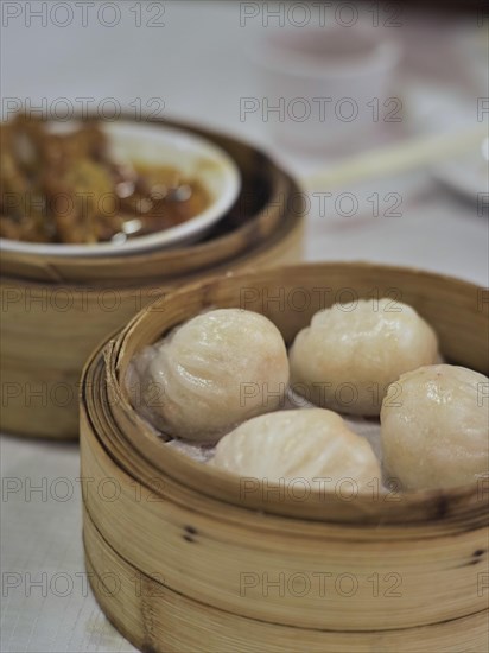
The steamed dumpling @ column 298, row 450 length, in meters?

approx. 0.050 m

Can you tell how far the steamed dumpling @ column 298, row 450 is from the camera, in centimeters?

approx. 47.5 cm

